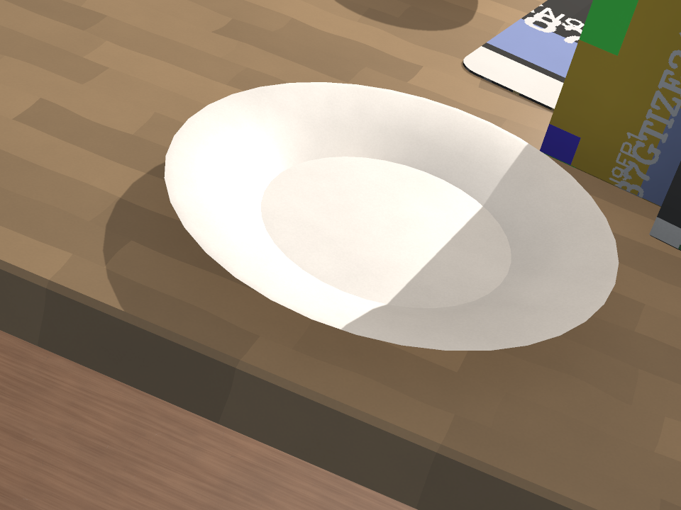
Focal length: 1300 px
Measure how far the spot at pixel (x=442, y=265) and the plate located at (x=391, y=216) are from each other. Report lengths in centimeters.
3.2 cm
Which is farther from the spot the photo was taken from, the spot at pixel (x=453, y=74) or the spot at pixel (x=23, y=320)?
the spot at pixel (x=453, y=74)
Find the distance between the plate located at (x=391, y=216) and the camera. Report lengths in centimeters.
48.0 cm
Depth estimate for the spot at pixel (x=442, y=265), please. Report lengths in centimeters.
46.0 cm
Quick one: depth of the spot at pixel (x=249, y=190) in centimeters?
46.8 cm
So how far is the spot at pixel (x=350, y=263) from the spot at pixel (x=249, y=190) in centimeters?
4.9 cm
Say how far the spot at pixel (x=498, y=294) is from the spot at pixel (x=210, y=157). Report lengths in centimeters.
11.4 cm
